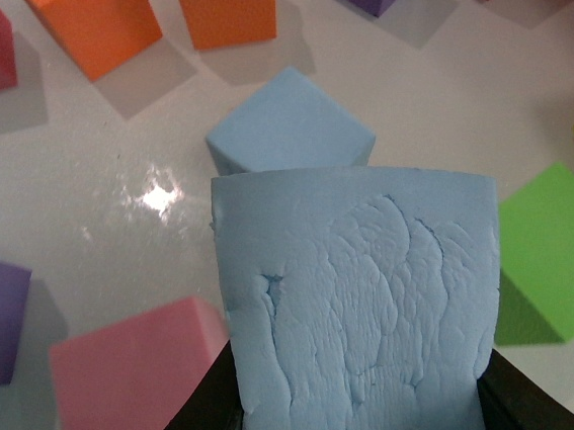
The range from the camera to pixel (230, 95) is 11 inches.
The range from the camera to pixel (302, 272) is 3 inches.
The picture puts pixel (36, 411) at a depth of 8 inches.
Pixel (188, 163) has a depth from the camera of 10 inches.
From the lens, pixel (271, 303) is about 3 inches away.
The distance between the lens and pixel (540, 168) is 10 inches.
